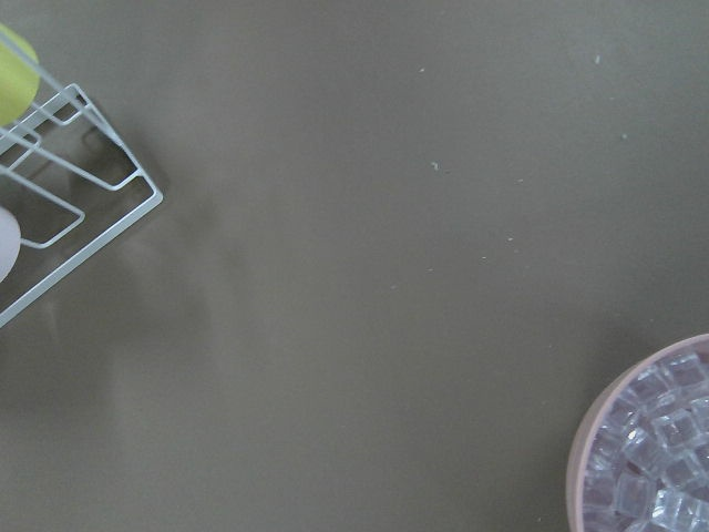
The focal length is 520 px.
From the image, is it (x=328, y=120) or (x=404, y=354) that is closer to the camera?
(x=404, y=354)

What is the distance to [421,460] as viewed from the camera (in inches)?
14.76

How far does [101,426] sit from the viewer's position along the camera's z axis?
1.283 ft

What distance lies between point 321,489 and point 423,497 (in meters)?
0.074

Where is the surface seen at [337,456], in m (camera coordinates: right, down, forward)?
(-0.013, 0.137, 0.378)

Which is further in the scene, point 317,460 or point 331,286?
point 331,286

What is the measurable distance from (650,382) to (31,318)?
17.73 inches

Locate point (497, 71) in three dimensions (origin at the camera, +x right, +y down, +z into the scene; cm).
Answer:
(12.0, -16.6, 43.4)

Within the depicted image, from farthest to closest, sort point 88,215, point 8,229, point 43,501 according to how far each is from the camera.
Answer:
point 88,215
point 43,501
point 8,229

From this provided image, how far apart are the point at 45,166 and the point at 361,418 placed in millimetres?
337

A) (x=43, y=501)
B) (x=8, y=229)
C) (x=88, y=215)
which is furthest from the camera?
(x=88, y=215)

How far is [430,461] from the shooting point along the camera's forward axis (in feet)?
1.228

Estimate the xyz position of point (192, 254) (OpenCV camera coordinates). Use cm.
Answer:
(-13.1, -1.2, 41.5)

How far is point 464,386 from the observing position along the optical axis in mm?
384

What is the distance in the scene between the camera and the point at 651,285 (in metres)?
0.393

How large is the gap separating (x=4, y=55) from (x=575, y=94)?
0.422 m

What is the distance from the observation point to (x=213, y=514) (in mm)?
374

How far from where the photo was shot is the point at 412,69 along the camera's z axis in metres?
0.438

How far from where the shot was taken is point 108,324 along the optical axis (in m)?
0.407

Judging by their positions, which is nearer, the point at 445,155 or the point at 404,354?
the point at 404,354

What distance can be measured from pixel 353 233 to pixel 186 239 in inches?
5.34

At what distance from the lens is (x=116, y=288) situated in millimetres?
412

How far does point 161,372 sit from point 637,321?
14.34 inches
